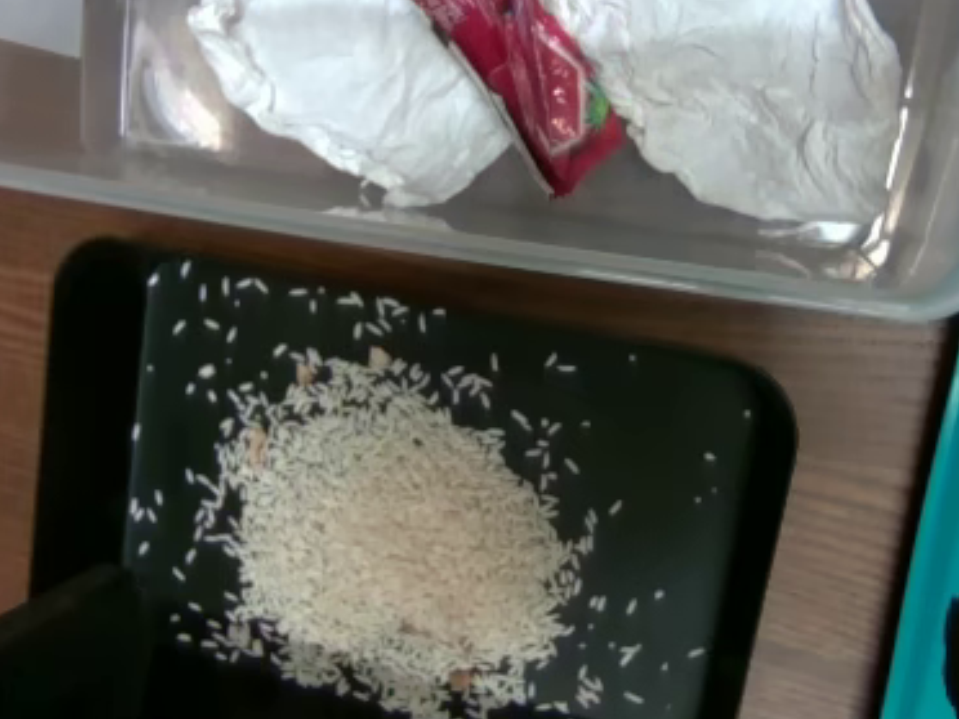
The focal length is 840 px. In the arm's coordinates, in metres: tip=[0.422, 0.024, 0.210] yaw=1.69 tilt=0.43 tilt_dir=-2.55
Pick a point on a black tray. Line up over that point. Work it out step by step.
Black tray: at (671, 405)
Going straight down, the gripper lands at: (665, 366)
Offset right in the image: about 0.002 m
Offset up in the image: about -0.013 m
Image right, in the arm's axes = (cos(yaw), sin(yaw)) = (cos(1.69), sin(1.69)) = (-0.119, 0.993)
Image up, in the arm's axes = (-sin(yaw), cos(yaw)) = (-0.993, -0.119)
Move = offset right * image right + offset up * image up = 0.002 * (-0.119, 0.993) + (-0.013) * (-0.993, -0.119) = (0.013, 0.004) m
Goal = tip + move = (0.422, 0.024) + (0.013, 0.004) = (0.435, 0.028) m
Length of the move = sqrt(0.013^2 + 0.004^2) = 0.014 m
Lined up before moving (within 0.02 m)? 0.014 < 0.02, so yes
